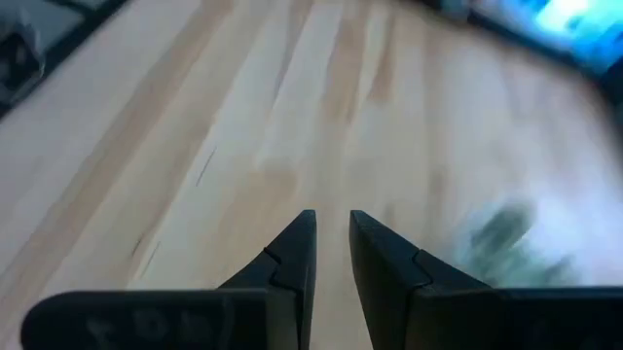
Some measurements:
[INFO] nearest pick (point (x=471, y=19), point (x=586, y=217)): Point (x=586, y=217)
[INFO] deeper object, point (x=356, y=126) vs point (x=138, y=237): Point (x=356, y=126)
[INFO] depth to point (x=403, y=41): 18.6 in
